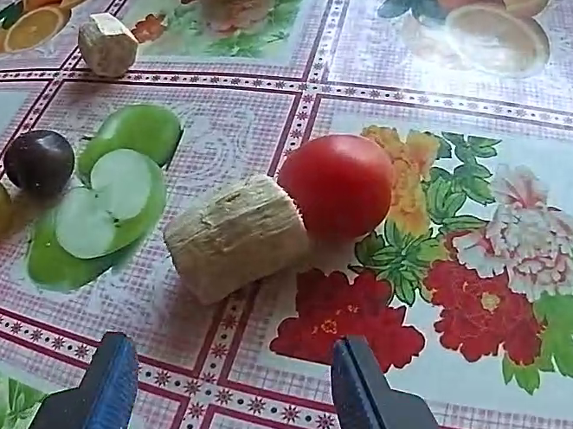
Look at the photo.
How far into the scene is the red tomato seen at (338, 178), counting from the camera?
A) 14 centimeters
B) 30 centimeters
A
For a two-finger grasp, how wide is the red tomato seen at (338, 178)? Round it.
3 centimeters
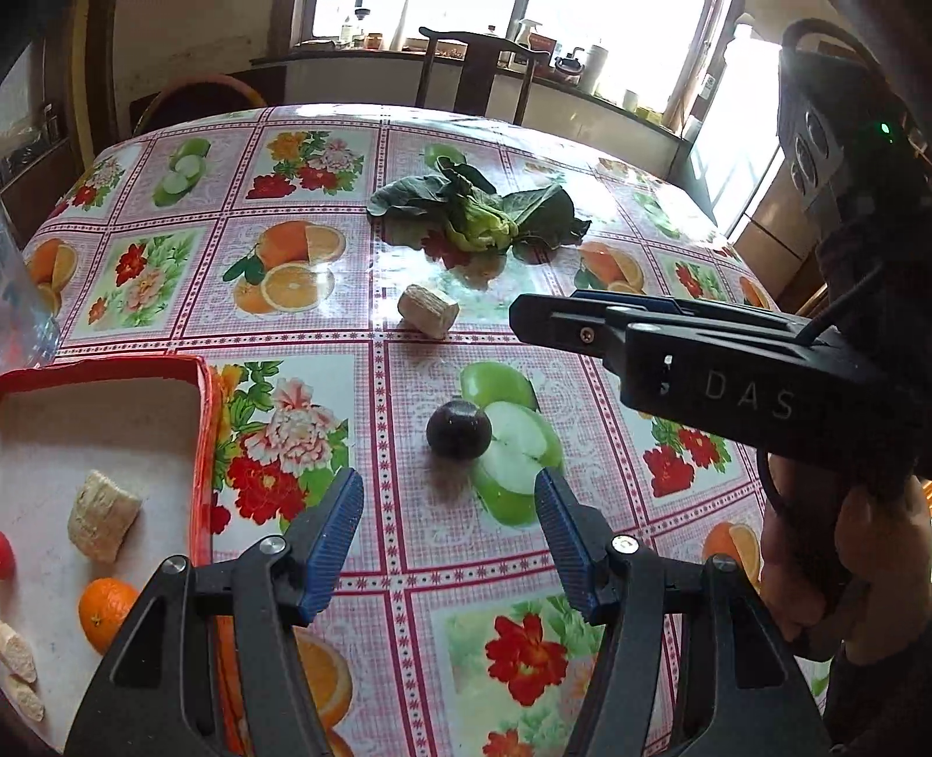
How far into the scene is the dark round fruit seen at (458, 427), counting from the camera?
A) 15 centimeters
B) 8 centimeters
A
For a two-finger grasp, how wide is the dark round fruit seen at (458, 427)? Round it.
3 centimeters
